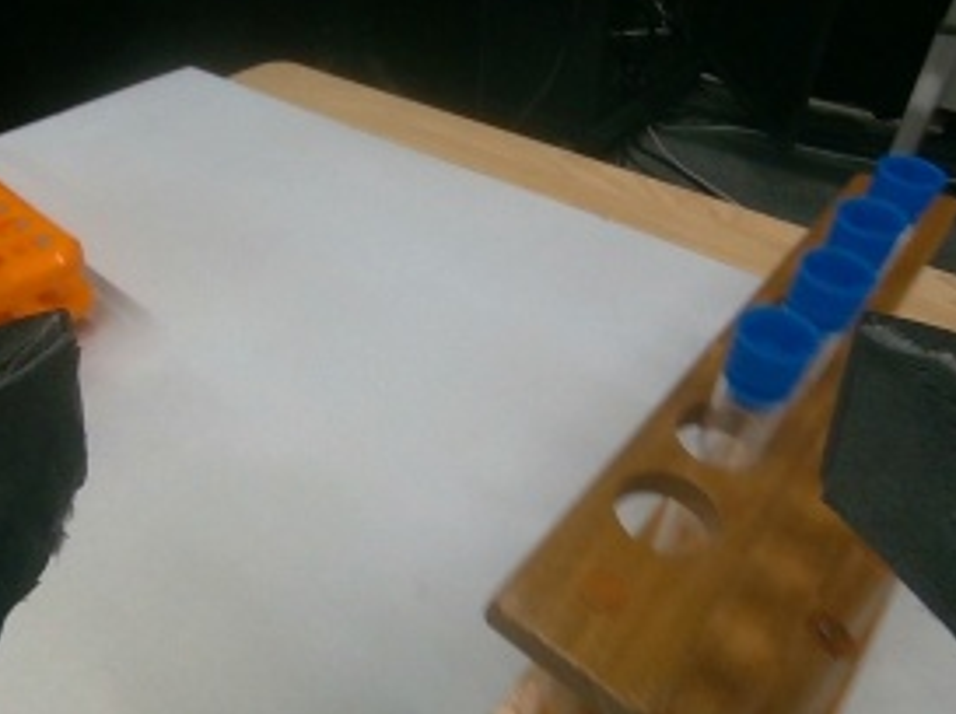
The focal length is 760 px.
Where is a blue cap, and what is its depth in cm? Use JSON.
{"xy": [775, 348], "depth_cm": 15.8}
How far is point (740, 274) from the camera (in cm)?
38.4
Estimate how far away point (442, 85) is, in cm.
167.3
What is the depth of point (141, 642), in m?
0.241
